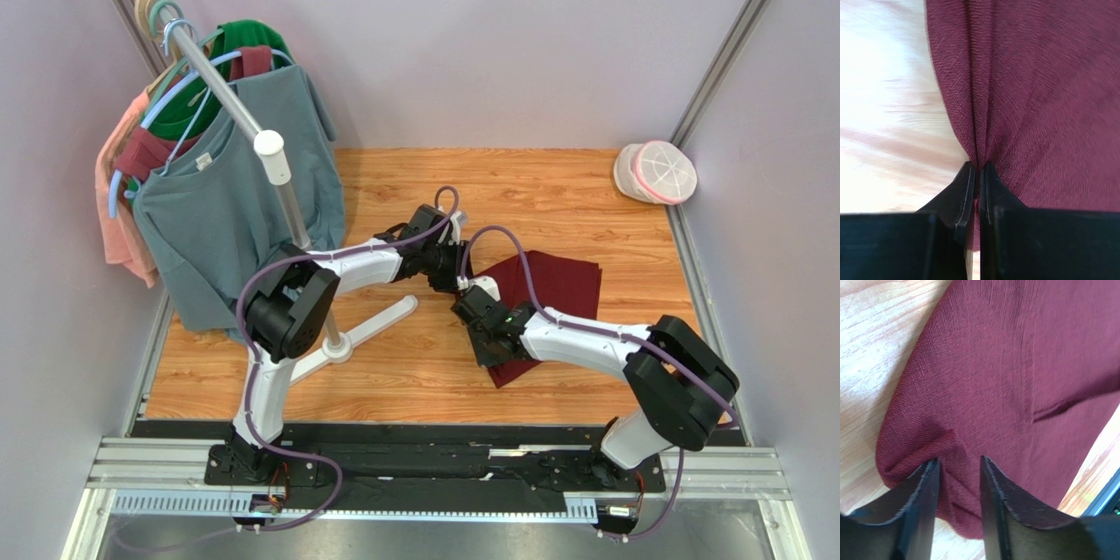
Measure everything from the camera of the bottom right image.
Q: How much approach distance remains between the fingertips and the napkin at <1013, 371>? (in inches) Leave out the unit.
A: 2.9
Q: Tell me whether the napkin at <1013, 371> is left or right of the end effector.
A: right
